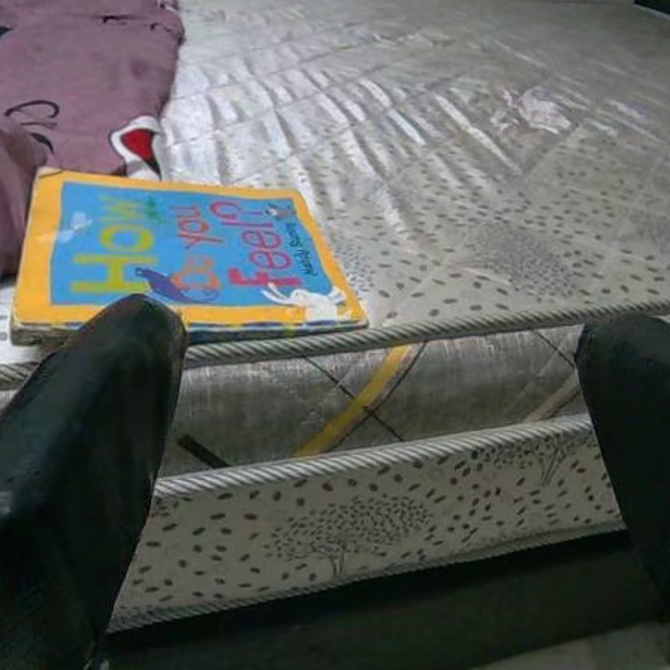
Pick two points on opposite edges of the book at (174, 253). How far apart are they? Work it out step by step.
Physical size: about 19.4 cm
Edge pixels: (21, 256), (331, 251)
Size in pixels = sqrt((331 - 21)^2 + (256 - 251)^2) = 310 px
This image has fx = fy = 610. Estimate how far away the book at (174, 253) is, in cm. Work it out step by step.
Distance from the camera = focal length * physical size / size in pixels = 610 * 19.4 / 310 = 38.2 cm
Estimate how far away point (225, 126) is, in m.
0.630
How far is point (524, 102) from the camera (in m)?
0.798
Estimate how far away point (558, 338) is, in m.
0.387
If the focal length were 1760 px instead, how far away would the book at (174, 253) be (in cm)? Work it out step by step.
Distance from the camera = focal length * physical size / size in pixels = 1760 * 19.4 / 310 = 110.1 cm
